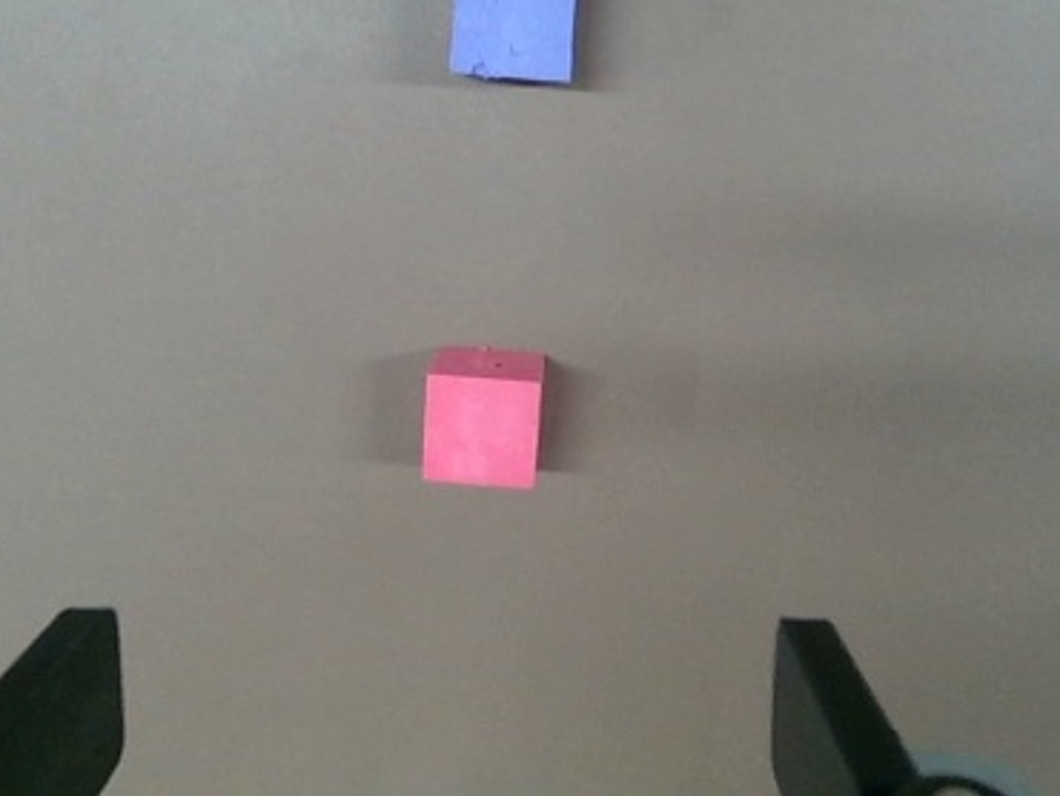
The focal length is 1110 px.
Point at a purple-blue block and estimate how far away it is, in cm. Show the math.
Location: (514, 4)
Edges: (457, 14), (574, 21)
Size in pixels = sqrt((574 - 457)**2 + (21 - 14)**2) = 117 px
Physical size ~ 5.8 cm
Distance = focal length * physical size / size in pixels = 1110 * 5.8 / 117 = 55.0 cm
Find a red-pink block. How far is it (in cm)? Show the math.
Location: (482, 436)
Edges: (478, 485), (487, 351)
Size in pixels = sqrt((487 - 478)**2 + (485 - 351)**2) = 134 px
Physical size ~ 7.3 cm
Distance = focal length * physical size / size in pixels = 1110 * 7.3 / 134 = 60.5 cm
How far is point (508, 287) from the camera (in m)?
0.630
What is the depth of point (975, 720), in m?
0.660
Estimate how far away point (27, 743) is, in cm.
12.2
